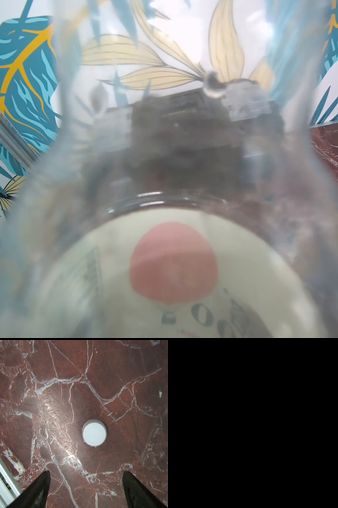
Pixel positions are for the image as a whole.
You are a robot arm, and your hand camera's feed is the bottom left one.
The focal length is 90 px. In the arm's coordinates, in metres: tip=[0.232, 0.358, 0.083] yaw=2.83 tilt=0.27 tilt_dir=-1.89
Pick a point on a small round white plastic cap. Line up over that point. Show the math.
Small round white plastic cap: pixel (94, 433)
Spot straight below the gripper: (86, 445)
Gap right in the picture ≈ 0.013 m
Gap up in the picture ≈ 0.024 m
Picture right, in the arm's axes = (cos(yaw), sin(yaw)) = (cos(2.83), sin(2.83)) = (-0.952, 0.307)
Picture up, in the arm's axes = (-sin(yaw), cos(yaw)) = (-0.307, -0.952)
Move = gap right × picture right + gap up × picture up = 0.013 × (-0.952, 0.307) + 0.024 × (-0.307, -0.952) = (-0.020, -0.019) m
Goal = tip + move = (0.232, 0.358) + (-0.020, -0.019) = (0.212, 0.339) m
Length of the move = √((-0.020)² + (-0.019)²) = 0.028 m
Lined up to begin with (within 0.02 m)? 0.028 ≥ 0.02, so no
